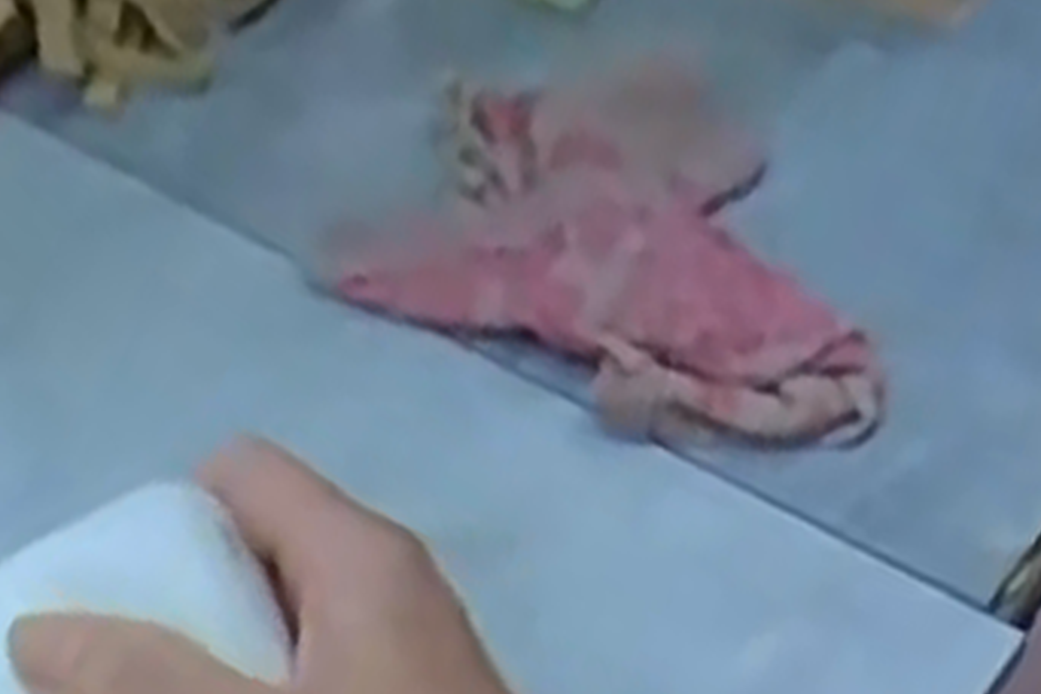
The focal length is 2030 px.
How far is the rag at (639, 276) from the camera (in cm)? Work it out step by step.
Edges: (400, 219), (860, 440)
Physical size: about 14.7 cm
Size in the image = sqrt((860 - 400)^2 + (440 - 219)^2) = 510 px
Distance = focal length * physical size / size in the image = 2030 * 14.7 / 510 = 58.5 cm
